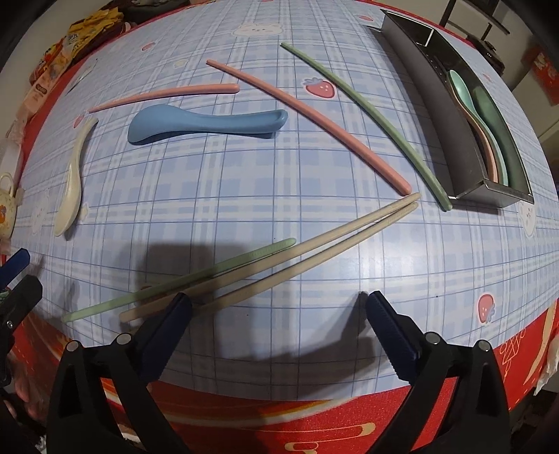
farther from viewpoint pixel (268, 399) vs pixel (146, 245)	pixel (146, 245)
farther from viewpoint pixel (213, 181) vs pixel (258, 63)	pixel (258, 63)
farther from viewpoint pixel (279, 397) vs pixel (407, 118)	pixel (407, 118)
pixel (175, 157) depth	14 centimeters
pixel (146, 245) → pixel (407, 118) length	23 centimeters
